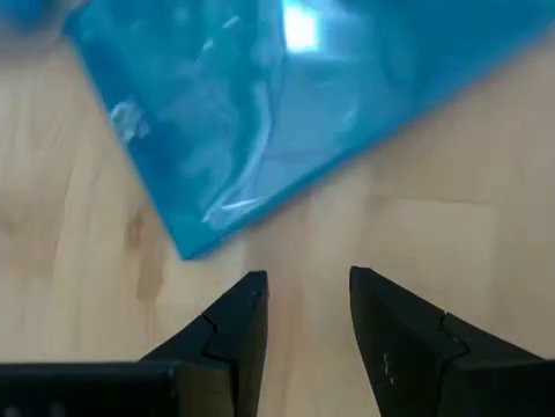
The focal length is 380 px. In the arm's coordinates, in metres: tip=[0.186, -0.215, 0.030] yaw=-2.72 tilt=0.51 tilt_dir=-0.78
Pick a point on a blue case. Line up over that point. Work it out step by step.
Blue case: pixel (253, 87)
Going straight down, the gripper lands at: (318, 272)
Gap right in the image ≈ -0.027 m
Gap up in the image ≈ 0.080 m
Image right, in the arm's axes = (cos(yaw), sin(yaw)) = (cos(-2.72), sin(-2.72)) = (-0.912, -0.409)
Image up, in the arm's axes = (-sin(yaw), cos(yaw)) = (0.409, -0.912)
Move = gap right * image right + gap up * image up = -0.027 * (-0.912, -0.409) + 0.080 * (0.409, -0.912) = (0.057, -0.062) m
Goal = tip + move = (0.186, -0.215) + (0.057, -0.062) = (0.243, -0.277) m
Distance to move = sqrt(0.057^2 + (-0.062)^2) = 0.084 m
Lined up to begin with (within 0.02 m)? 0.084 >= 0.02, so no
